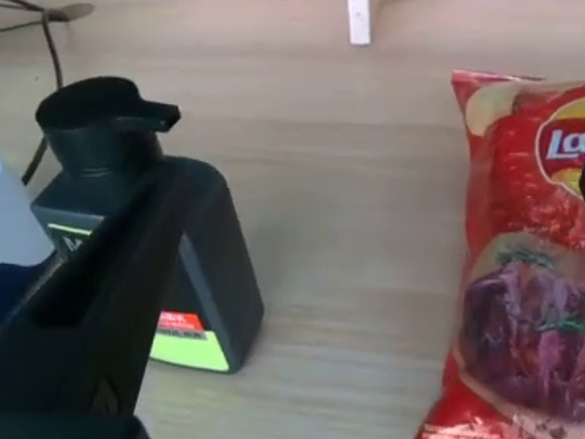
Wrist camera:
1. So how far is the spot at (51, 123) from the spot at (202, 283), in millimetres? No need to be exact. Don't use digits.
Seventy-five millimetres.
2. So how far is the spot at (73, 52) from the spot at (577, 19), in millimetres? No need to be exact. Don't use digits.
Four hundred sixty-three millimetres.
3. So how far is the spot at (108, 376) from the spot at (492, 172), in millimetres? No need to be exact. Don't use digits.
One hundred ninety-seven millimetres.
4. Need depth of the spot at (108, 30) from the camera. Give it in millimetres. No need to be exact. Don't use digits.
Five hundred twenty-five millimetres.
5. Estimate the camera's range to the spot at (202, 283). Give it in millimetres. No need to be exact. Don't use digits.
One hundred ninety-nine millimetres.
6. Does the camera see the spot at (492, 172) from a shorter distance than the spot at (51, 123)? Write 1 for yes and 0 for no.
0
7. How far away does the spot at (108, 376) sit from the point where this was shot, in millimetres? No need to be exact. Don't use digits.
Eighty-three millimetres.
